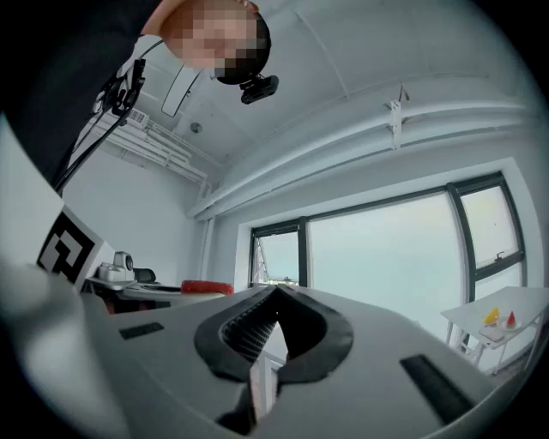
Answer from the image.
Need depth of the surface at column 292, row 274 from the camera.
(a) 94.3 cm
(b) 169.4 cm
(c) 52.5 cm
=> b
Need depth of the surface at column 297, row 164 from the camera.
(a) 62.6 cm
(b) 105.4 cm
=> b
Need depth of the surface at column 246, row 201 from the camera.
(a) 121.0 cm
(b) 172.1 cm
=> b
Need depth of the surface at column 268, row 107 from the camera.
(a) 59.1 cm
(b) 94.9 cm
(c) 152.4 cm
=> c
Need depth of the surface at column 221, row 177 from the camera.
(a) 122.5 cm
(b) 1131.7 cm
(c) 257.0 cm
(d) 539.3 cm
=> c
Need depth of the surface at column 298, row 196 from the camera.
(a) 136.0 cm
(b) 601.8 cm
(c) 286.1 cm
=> a
